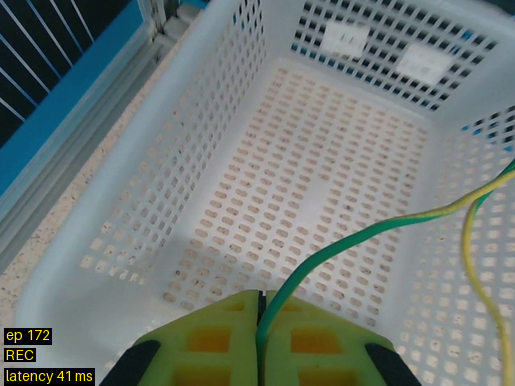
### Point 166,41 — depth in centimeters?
37

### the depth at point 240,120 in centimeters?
30

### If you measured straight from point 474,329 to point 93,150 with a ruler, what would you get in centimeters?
34

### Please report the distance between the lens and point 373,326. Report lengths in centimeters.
26

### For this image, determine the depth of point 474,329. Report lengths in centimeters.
20

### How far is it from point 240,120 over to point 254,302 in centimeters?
24

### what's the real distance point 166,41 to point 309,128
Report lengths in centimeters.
21

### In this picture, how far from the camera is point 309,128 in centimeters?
31

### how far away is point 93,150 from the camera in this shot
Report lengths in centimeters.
30

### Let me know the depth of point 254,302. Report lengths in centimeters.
8

